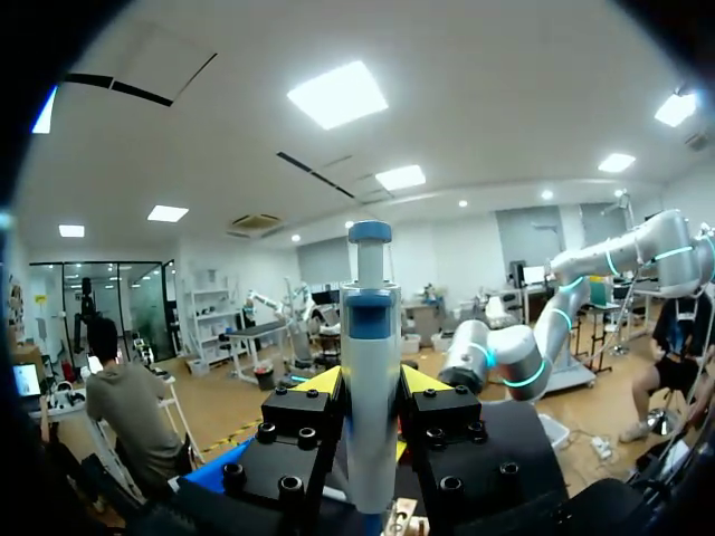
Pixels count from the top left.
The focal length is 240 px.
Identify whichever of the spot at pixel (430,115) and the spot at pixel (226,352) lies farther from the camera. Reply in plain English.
Out of the spot at pixel (430,115) and the spot at pixel (226,352), the one further from the camera is the spot at pixel (226,352).
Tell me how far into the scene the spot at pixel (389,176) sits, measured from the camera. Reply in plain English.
From the viewpoint of this photo, the spot at pixel (389,176) is 2.93 metres away.
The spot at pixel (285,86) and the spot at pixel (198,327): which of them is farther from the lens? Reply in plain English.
Between the spot at pixel (198,327) and the spot at pixel (285,86), the one that lies farther from the camera is the spot at pixel (198,327).
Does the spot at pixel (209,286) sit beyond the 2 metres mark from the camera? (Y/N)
Y
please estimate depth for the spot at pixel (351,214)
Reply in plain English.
The spot at pixel (351,214) appears at a camera distance of 4.25 metres.
